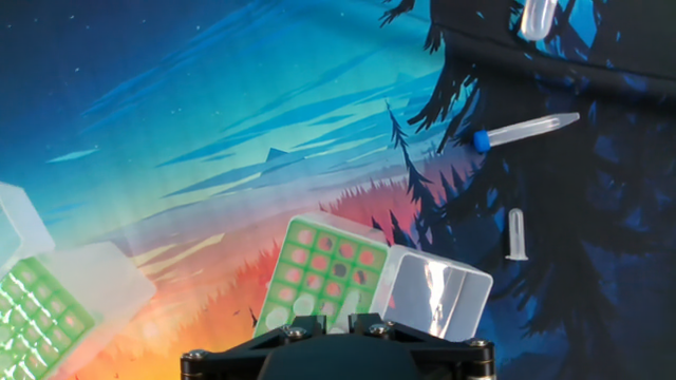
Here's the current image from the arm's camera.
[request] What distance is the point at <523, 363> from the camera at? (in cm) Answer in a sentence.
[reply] It's about 51.3 cm away.
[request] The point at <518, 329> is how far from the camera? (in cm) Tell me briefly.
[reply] Roughly 51.1 cm from the viewpoint.
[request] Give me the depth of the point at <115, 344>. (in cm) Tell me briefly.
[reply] 55.1 cm from the camera.
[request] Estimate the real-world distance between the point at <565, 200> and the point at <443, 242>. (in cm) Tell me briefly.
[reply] Just about 13.3 cm.
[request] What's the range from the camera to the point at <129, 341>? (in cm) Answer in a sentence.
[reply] It's 54.9 cm away.
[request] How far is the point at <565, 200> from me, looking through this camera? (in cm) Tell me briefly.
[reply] Somewhere near 49.9 cm.
